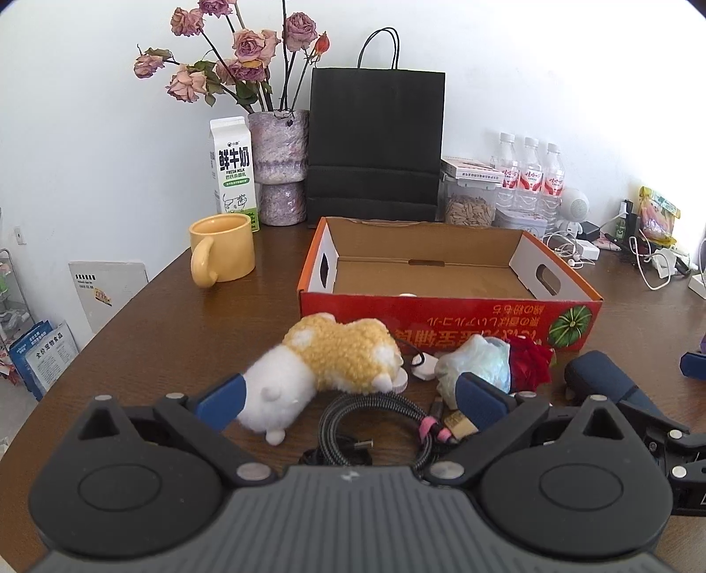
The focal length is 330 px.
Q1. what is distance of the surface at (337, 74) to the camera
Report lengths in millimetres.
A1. 513 mm

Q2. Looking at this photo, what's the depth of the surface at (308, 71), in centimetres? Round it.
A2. 58 cm

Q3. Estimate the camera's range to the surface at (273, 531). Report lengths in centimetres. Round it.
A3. 4 cm

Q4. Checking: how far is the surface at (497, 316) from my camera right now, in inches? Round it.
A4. 12 in

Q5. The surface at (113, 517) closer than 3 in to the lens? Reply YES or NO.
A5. YES

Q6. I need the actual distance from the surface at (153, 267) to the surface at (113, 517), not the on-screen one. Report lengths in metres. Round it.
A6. 1.01 m

